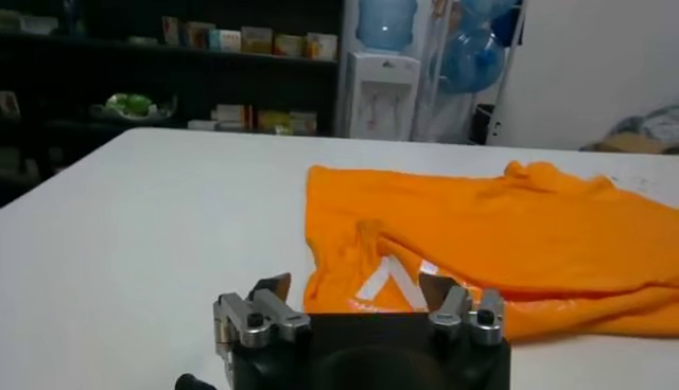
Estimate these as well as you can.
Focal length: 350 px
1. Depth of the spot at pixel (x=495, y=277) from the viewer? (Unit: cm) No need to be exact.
approx. 32 cm
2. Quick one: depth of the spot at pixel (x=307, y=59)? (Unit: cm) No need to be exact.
approx. 158 cm
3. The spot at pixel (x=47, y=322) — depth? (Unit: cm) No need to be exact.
approx. 24 cm
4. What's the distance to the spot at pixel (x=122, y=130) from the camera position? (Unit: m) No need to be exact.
approx. 1.61 m
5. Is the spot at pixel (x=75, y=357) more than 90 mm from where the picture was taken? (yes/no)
yes
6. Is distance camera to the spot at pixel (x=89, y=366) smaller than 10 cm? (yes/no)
no
